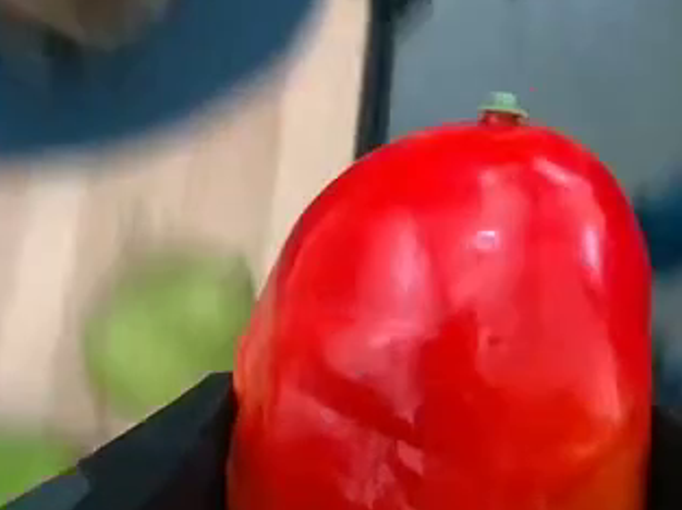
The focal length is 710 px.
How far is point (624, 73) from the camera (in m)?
1.614
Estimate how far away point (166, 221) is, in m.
0.354
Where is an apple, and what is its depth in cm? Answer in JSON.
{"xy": [164, 330], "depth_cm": 27.4}
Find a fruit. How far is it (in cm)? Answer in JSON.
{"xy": [445, 365], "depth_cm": 8.0}
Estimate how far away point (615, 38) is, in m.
1.616
